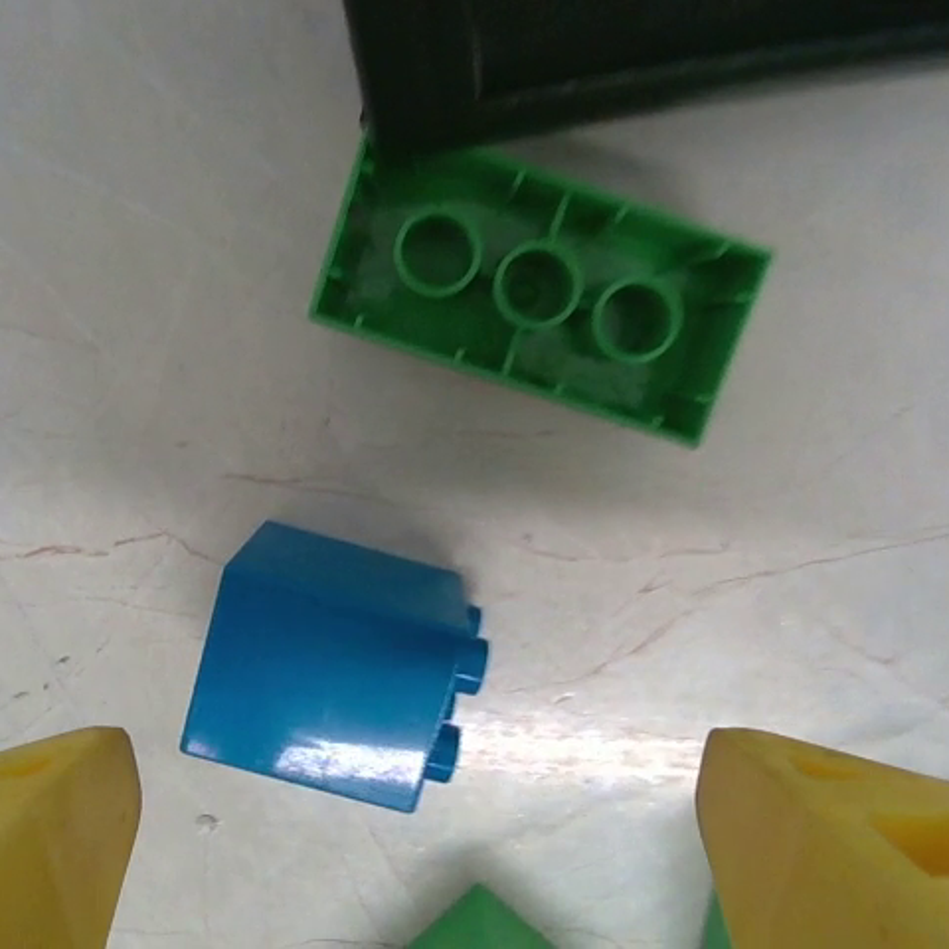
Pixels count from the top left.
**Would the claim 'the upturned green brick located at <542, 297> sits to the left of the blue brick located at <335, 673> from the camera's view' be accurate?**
No.

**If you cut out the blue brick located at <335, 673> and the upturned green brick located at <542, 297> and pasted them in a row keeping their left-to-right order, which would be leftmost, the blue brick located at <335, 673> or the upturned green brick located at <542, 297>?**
The blue brick.

